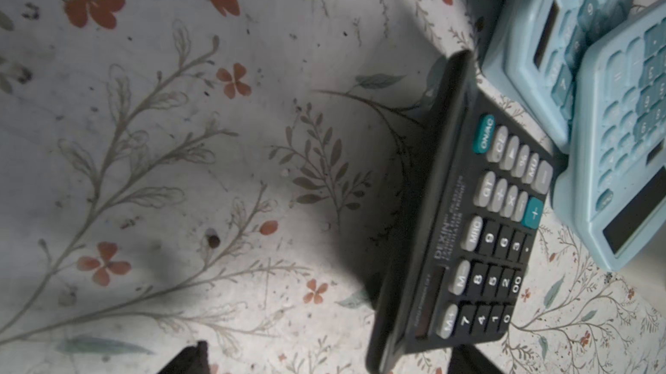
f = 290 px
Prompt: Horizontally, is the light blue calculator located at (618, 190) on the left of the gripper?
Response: no

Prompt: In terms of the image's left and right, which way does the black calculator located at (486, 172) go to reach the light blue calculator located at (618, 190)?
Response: right

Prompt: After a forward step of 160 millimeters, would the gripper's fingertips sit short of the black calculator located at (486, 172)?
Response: no

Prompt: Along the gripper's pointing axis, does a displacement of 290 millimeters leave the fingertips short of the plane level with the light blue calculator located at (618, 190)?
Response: no

